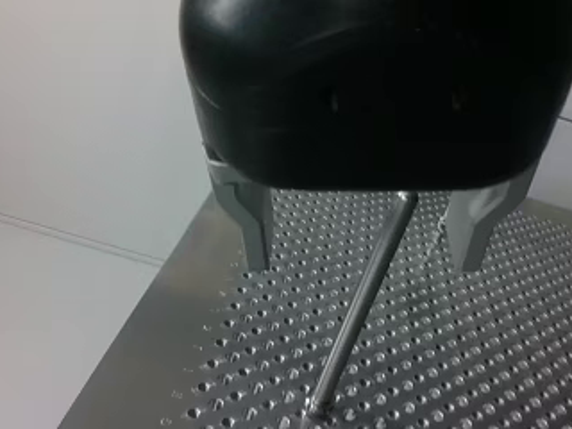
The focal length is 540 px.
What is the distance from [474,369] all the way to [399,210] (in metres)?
0.206

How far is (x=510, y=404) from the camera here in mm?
376

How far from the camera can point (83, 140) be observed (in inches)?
52.49

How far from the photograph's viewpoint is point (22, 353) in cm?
115.0

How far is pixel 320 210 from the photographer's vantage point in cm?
55.8

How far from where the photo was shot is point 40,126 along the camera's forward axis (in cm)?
133.3

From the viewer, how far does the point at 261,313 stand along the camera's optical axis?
40.0cm

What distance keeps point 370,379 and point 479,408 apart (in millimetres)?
80

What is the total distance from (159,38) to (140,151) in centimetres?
27.3

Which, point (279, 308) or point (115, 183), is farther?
point (115, 183)

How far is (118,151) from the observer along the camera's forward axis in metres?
1.333

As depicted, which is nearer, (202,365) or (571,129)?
(202,365)

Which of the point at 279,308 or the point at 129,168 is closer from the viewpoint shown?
the point at 279,308

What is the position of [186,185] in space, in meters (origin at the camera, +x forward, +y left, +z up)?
(1.353, 0.242, 0.072)

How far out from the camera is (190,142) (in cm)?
129.2

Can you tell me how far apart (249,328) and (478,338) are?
0.192 m

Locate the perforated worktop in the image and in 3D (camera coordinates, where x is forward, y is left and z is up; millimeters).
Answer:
(565,342), at (462, -246, -113)

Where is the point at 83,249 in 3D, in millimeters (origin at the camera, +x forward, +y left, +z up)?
(1477, 534, -93)
